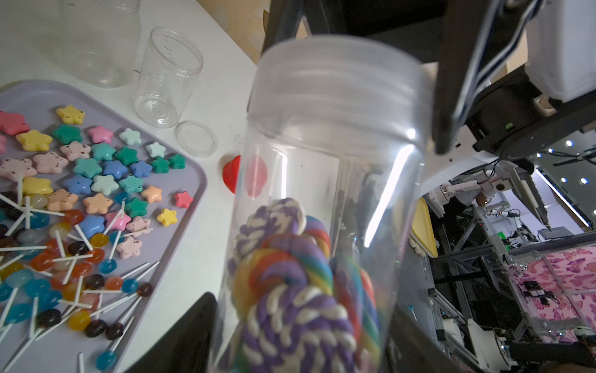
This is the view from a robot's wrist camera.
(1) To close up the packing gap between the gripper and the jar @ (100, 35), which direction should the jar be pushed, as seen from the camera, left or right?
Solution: right
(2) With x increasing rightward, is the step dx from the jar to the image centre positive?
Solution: yes
